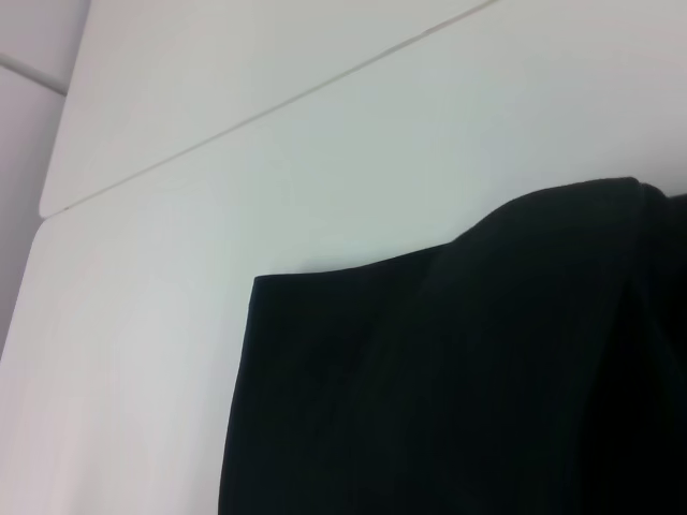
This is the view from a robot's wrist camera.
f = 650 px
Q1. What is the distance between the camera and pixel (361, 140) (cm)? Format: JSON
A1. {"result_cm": 40.2}

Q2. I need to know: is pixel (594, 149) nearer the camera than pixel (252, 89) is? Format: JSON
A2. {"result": true}

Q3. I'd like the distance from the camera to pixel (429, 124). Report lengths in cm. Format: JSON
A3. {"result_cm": 36.3}

